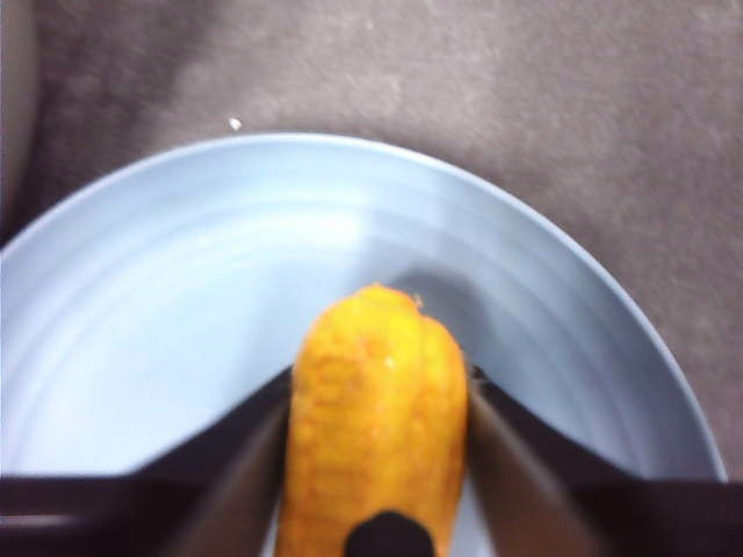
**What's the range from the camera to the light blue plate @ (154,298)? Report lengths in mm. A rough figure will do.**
around 137 millimeters

